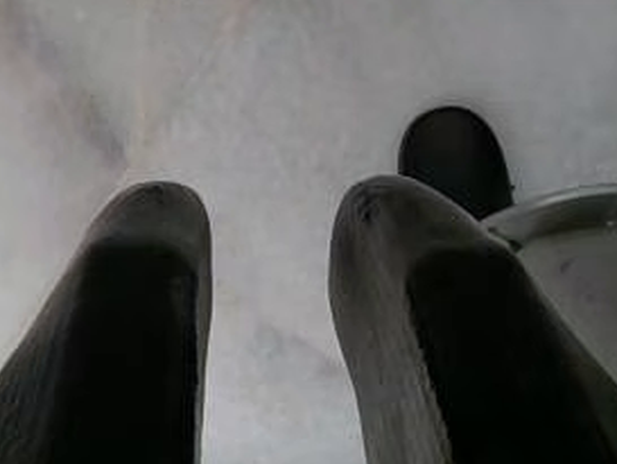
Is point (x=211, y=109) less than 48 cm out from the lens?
no
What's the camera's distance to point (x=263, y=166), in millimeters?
672 mm
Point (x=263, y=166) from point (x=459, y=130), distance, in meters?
0.142 m
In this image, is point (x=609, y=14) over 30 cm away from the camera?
yes
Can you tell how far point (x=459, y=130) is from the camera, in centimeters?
64.3 cm
